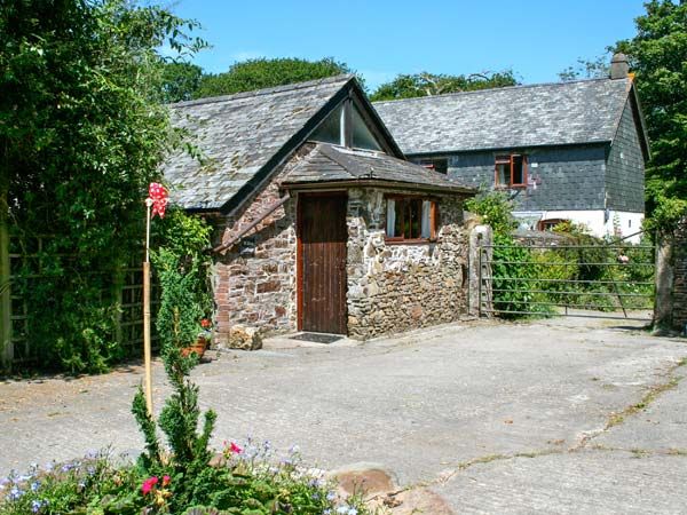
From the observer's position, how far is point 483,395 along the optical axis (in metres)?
9.61

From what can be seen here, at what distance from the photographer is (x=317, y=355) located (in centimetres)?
1290

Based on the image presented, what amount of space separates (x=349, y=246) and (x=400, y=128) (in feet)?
64.2

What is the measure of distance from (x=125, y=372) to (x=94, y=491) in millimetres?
6500

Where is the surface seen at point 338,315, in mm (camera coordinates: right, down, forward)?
(-104, 1165, 14750)

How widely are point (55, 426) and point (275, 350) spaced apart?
5.69 meters

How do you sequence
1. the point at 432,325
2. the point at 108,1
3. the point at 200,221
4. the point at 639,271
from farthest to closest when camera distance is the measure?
the point at 639,271
the point at 432,325
the point at 200,221
the point at 108,1

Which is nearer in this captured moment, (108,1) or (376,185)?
(108,1)

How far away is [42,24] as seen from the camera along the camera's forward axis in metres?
10.3

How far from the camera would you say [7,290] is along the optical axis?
35.0ft

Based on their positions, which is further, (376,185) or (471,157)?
(471,157)

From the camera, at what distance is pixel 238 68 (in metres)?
55.5

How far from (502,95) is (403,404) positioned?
2533cm

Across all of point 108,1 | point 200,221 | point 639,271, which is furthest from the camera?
point 639,271

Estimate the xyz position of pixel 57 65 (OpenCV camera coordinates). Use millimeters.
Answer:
(-3950, -2652, 10125)

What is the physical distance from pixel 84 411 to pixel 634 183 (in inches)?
1097

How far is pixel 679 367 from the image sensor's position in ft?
38.2

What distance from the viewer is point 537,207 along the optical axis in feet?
96.1

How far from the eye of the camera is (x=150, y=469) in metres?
4.88

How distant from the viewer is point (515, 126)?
29.7m

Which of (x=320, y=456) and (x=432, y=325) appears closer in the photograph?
(x=320, y=456)

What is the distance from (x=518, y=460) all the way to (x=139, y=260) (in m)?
7.68

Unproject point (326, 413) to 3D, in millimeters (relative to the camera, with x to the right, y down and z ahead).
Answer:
(-192, 1809, 8477)
